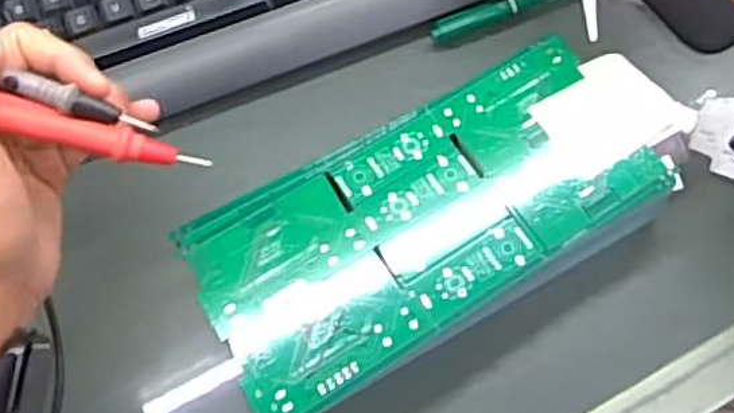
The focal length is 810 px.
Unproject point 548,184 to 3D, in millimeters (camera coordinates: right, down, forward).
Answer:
(89, -11, 386)

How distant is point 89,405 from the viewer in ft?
1.335

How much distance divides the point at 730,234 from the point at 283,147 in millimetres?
250

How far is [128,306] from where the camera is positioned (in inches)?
16.69

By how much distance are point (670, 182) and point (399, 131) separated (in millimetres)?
135

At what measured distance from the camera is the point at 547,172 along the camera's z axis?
0.388m

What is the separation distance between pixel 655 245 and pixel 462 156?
0.117m

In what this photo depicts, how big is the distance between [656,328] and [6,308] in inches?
11.73

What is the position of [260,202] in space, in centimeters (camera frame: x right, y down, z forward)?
(-5.0, -0.2, 39.6)

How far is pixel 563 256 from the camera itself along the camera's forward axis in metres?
0.373

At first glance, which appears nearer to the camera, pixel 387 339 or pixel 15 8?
pixel 387 339

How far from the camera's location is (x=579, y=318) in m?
0.407

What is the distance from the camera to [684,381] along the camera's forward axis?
0.391 metres

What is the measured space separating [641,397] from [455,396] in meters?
0.091

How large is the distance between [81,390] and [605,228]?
264 mm

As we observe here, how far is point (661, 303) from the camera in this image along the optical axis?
0.408m

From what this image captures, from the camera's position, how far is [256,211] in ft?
1.290

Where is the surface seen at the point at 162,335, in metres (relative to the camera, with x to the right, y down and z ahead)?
(-0.101, 0.064, 0.421)

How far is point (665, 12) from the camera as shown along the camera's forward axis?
47.6 cm
